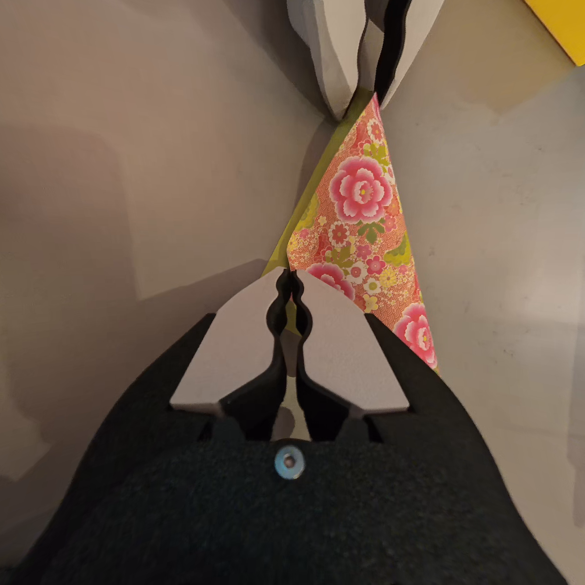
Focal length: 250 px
depth reading for pixel (538, 127) ... 235 mm.
larger camera distance pixel (519, 422) or pixel (59, 464) ... Pixel (519, 422).
far object pixel (182, 221) vs pixel (337, 326) ... Pixel (182, 221).
pixel (426, 16) farther than pixel (21, 203) by ... 21 mm.
measured distance pixel (337, 326) to pixel (21, 203) ... 141 mm.
